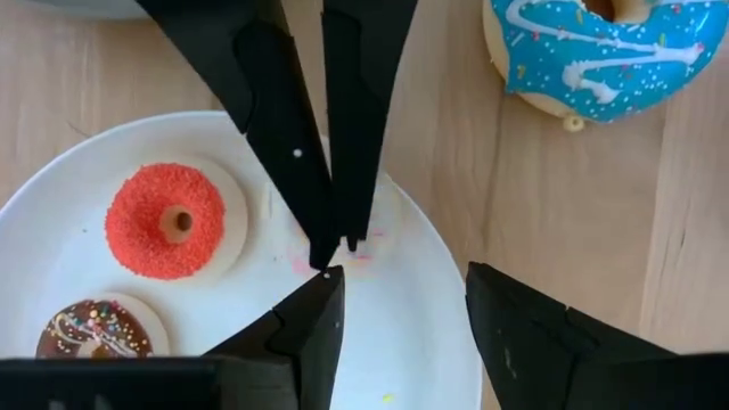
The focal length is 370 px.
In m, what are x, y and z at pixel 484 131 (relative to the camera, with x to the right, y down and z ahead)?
(0.050, -0.033, 0.158)

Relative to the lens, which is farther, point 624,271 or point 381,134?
point 624,271

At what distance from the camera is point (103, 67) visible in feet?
0.53

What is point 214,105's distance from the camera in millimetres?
159

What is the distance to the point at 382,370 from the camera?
15.1 cm

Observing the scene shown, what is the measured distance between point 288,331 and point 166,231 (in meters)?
0.10

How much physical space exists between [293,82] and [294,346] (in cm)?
5.6

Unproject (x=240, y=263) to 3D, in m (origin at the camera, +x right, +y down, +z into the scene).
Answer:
(-0.052, 0.023, 0.152)

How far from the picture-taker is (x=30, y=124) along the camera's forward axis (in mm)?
165

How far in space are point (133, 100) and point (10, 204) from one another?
6.1cm

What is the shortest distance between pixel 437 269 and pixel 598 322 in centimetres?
8.0

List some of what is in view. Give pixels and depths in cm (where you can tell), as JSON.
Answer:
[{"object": "plate", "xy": [46, 240], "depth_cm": 14.4}, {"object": "whitish-pink tiny donut", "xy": [376, 232]}, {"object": "red tiny donut", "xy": [172, 222], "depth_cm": 13.8}]

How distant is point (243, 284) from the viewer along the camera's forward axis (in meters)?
0.15

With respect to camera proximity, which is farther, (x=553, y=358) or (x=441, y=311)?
(x=441, y=311)

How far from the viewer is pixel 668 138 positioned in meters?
0.16

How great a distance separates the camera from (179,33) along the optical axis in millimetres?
75

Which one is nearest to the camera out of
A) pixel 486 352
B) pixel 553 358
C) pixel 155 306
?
pixel 553 358

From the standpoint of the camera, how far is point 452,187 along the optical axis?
0.16m
